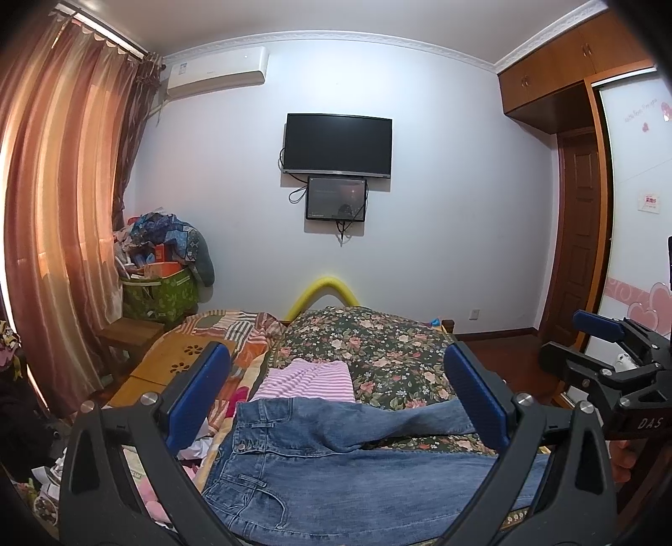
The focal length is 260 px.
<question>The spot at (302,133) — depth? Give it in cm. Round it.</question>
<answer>158 cm</answer>
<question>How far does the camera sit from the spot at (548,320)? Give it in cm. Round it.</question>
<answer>184 cm</answer>
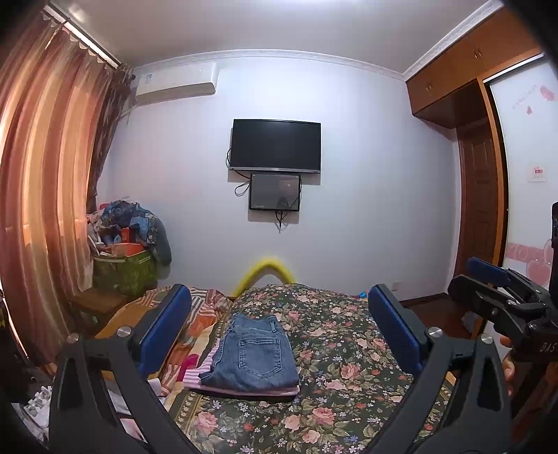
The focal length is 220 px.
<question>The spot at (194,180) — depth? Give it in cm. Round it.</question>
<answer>171 cm</answer>
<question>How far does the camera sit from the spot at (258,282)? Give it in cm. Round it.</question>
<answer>180 cm</answer>
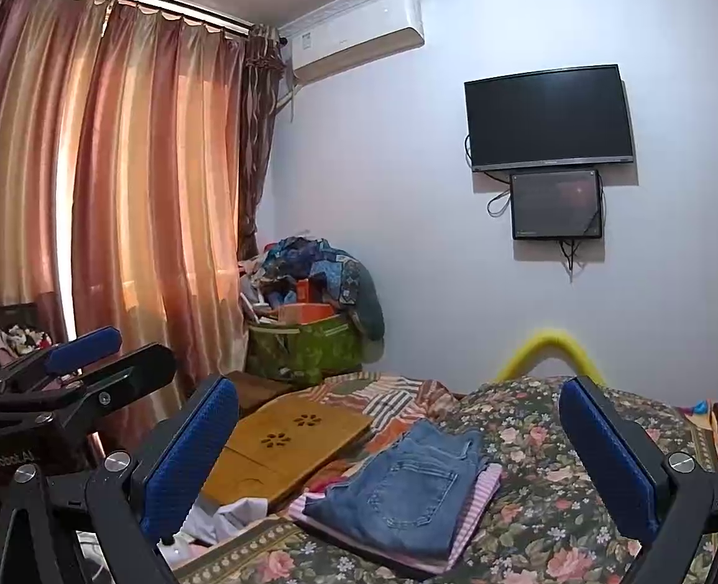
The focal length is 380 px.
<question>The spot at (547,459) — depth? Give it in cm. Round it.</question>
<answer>65 cm</answer>
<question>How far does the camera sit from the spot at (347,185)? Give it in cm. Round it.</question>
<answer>211 cm</answer>
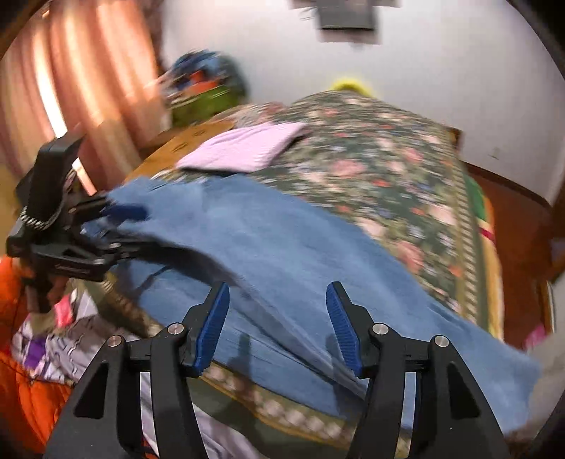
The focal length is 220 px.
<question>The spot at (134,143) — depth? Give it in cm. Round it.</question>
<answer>142 cm</answer>
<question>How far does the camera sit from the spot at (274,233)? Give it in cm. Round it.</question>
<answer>23 cm</answer>
